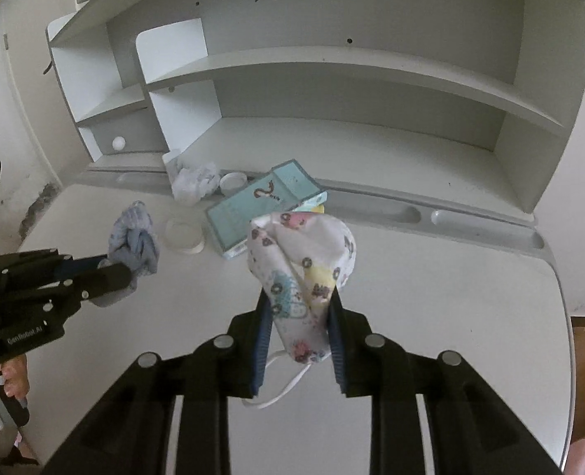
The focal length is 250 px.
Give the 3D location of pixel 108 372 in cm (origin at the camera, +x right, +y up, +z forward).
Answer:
(-17.0, -12.5, 16.0)

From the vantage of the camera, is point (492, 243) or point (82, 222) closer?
point (492, 243)

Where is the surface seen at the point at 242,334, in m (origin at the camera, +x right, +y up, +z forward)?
(-0.019, -0.037, 0.089)

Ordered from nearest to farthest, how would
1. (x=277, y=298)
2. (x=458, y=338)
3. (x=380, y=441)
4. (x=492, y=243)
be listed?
(x=380, y=441) < (x=277, y=298) < (x=458, y=338) < (x=492, y=243)

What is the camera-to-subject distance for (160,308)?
0.684ft

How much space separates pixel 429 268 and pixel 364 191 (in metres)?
0.132

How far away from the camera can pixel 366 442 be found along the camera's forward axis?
0.387 feet

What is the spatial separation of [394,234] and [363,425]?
18.4 cm

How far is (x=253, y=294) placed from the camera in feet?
0.691

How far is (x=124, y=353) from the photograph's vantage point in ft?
0.573

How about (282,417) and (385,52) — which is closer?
(282,417)

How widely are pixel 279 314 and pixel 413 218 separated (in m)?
0.211

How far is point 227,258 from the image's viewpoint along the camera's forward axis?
9.40 inches

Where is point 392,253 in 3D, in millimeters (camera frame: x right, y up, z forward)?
(96, -15, 228)

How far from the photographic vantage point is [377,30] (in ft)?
0.819

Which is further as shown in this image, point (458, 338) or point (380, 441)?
point (458, 338)

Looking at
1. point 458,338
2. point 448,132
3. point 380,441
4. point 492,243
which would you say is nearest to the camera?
point 380,441

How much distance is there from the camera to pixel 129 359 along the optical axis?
6.75 inches

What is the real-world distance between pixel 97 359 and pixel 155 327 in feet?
0.263

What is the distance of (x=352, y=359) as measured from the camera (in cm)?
7.7

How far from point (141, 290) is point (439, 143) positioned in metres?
0.475

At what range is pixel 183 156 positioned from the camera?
374 millimetres

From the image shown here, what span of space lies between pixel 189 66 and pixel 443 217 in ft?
1.355
